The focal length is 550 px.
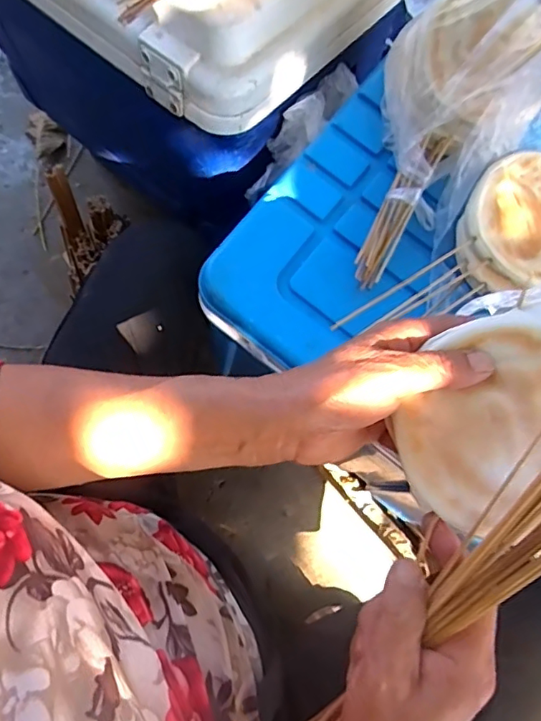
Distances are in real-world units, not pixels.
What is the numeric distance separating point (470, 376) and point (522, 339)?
32 millimetres

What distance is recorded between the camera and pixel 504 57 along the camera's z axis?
47.1 centimetres

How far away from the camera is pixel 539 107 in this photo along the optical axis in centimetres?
48.0

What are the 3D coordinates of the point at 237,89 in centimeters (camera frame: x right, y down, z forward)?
(-3.2, -25.4, 52.4)

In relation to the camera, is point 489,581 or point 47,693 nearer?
point 47,693

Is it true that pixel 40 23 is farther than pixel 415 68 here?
Yes

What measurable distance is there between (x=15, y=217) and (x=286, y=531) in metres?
0.78

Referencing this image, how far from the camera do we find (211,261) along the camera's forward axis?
510 mm

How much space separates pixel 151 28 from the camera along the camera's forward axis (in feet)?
1.75

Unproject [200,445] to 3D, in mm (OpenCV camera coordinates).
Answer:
(-39, 47, 299)

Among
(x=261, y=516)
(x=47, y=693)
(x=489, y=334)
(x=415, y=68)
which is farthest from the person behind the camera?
(x=261, y=516)

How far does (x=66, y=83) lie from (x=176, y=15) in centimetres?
28.7

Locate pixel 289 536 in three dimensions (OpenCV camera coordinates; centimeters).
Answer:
(2.9, 27.8, 85.4)

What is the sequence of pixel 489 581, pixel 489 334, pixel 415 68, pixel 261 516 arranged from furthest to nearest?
pixel 261 516
pixel 415 68
pixel 489 334
pixel 489 581

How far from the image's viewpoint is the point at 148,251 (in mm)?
557

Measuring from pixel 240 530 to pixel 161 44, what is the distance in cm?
66.7

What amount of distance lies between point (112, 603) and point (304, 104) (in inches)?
19.95

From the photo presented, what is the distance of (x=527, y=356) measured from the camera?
29.1cm

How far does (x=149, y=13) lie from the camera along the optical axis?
522 mm

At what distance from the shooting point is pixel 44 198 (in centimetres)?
106.7

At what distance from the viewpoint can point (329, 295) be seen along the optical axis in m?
0.51

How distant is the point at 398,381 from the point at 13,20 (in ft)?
2.34

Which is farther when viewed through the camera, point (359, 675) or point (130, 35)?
point (130, 35)
